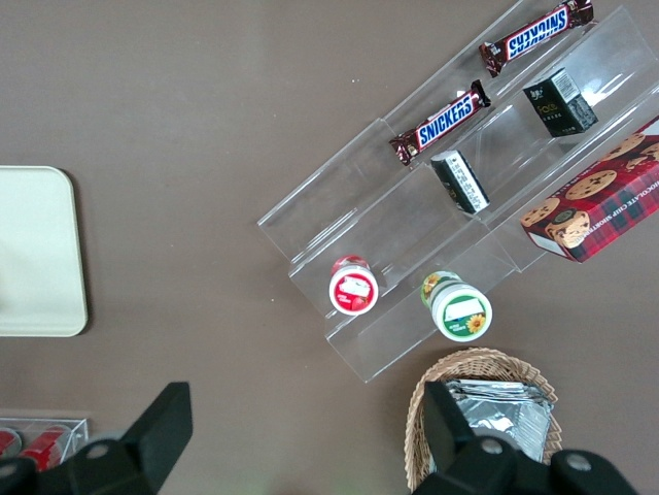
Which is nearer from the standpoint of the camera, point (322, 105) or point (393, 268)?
point (322, 105)

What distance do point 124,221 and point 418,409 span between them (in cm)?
51.1

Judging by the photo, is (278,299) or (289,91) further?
(278,299)

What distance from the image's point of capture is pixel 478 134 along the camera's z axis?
56.7 cm

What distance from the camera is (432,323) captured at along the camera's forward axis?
548 mm

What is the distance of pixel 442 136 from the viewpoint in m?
0.524

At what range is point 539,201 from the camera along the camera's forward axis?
56.9 centimetres

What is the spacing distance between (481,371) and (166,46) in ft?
2.112

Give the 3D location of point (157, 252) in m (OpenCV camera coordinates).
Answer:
(-0.263, 0.011, 0.603)

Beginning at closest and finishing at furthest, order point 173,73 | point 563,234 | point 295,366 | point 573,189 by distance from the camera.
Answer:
1. point 563,234
2. point 573,189
3. point 173,73
4. point 295,366

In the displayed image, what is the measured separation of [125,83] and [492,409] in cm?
67.8

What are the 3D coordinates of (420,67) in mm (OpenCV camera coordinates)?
(115, -240, 557)

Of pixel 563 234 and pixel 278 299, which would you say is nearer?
pixel 563 234

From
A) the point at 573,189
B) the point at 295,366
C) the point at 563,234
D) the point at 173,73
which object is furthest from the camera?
the point at 295,366

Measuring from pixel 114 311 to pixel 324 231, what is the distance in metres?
0.342

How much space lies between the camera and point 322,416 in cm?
65.6

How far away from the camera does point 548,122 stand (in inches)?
18.30

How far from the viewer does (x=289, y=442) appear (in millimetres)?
664

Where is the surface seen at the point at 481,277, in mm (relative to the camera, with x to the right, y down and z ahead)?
(189, 43, 532)

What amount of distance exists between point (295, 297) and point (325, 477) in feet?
1.019

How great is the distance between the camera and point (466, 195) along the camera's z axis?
0.431 m

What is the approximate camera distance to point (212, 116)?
0.565 metres

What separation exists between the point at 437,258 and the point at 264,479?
45.7 centimetres
